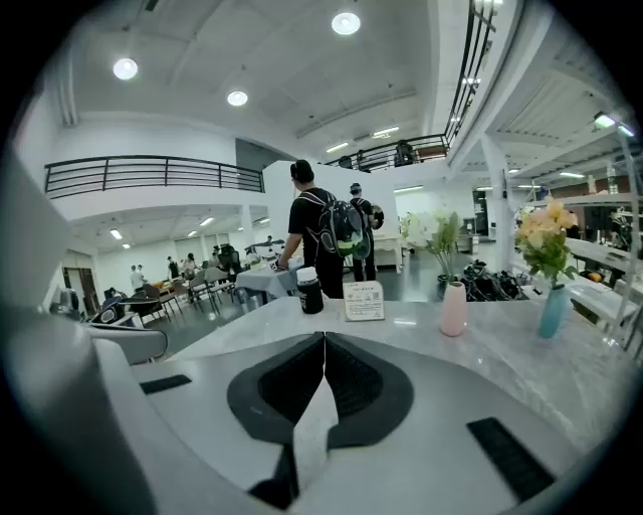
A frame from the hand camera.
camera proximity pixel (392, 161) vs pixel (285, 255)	Pixel (285, 255)
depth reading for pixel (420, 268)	3.04 m
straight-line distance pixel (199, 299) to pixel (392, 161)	6.82 m
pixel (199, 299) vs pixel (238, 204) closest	Pixel (199, 299)
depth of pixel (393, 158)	4.13 m
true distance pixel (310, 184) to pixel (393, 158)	4.60 m
